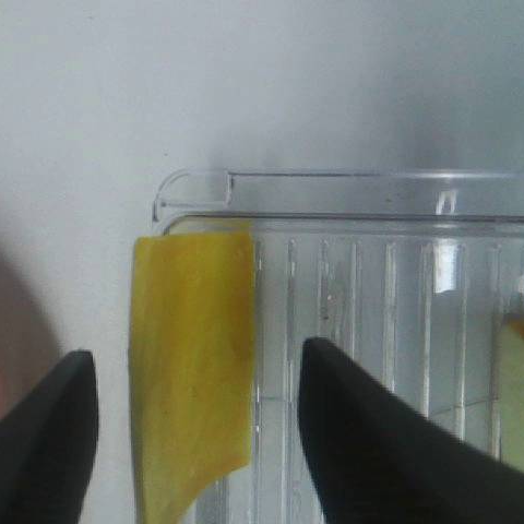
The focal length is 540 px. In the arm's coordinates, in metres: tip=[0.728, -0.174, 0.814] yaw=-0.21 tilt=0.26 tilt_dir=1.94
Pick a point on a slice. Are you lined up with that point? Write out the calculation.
Slice: pixel (191, 338)
Spot straight below the gripper: (199, 348)
Error right in the picture ≈ -0.002 m
Error up in the picture ≈ 0.002 m
Picture right, in the arm's axes = (cos(yaw), sin(yaw)) = (cos(-0.21), sin(-0.21)) = (0.978, -0.208)
Picture up, in the arm's axes = (-sin(yaw), cos(yaw)) = (0.208, 0.978)
Move = error right * picture right + error up * picture up = -0.002 * (0.978, -0.208) + 0.002 * (0.208, 0.978) = (-0.002, 0.002) m
New position = tip + move = (0.728, -0.174) + (-0.002, 0.002) = (0.726, -0.172) m
Length of the move = sqrt((-0.002)^2 + 0.002^2) = 0.003 m
Lined up (within 0.02 m)? 0.003 < 0.02, so yes
